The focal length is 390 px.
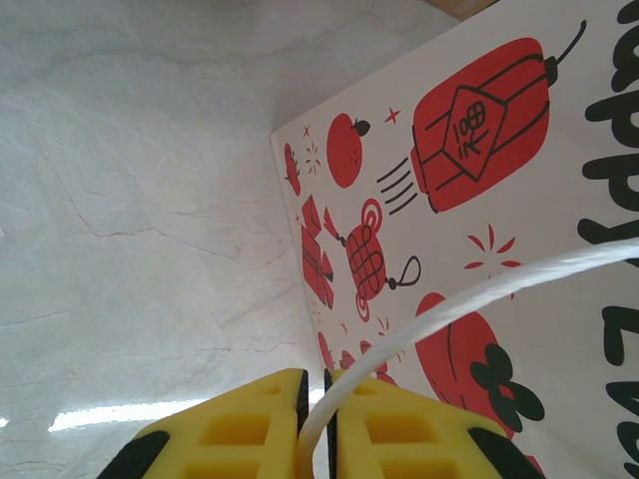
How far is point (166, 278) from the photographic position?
0.270 metres

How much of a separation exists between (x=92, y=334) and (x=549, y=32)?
0.279m

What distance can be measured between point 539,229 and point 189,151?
0.233 m

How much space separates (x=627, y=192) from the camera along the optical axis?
3.33 inches

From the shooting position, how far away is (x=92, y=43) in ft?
0.810

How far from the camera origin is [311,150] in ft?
0.769

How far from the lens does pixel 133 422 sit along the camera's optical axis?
264 millimetres

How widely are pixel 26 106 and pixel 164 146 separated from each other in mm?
80

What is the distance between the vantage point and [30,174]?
0.235m

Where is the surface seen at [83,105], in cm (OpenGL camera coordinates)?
(-14.6, 8.6, -24.6)

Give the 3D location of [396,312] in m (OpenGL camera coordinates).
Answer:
(0.038, -0.033, -0.180)

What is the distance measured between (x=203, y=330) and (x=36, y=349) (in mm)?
101

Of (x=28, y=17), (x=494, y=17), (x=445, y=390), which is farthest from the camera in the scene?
(x=28, y=17)

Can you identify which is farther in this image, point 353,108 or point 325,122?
point 325,122

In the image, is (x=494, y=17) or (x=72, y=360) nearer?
(x=494, y=17)

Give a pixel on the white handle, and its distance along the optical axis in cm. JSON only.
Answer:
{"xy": [479, 294], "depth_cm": 6.4}

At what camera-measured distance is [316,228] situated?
25.1 centimetres

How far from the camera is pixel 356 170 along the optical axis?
18.8 centimetres
